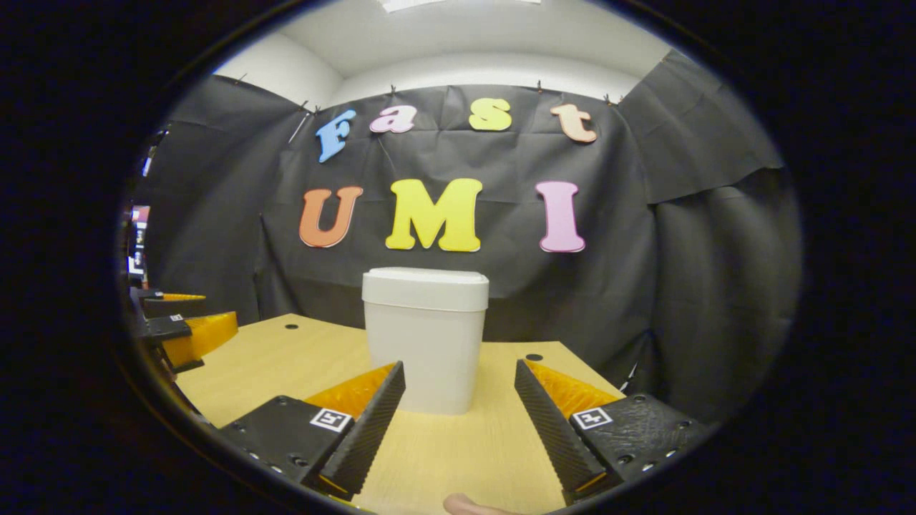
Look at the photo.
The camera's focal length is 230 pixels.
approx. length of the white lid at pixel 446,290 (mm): 184
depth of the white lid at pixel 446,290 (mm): 310
